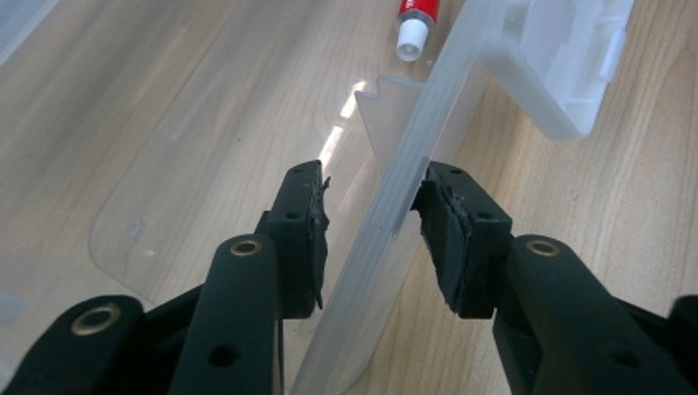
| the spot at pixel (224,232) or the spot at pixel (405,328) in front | the spot at pixel (405,328) |
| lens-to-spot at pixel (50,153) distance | 233 mm |
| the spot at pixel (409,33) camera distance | 181 mm |
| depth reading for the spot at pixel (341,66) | 208 mm |
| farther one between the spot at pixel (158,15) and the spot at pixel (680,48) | the spot at pixel (158,15) |
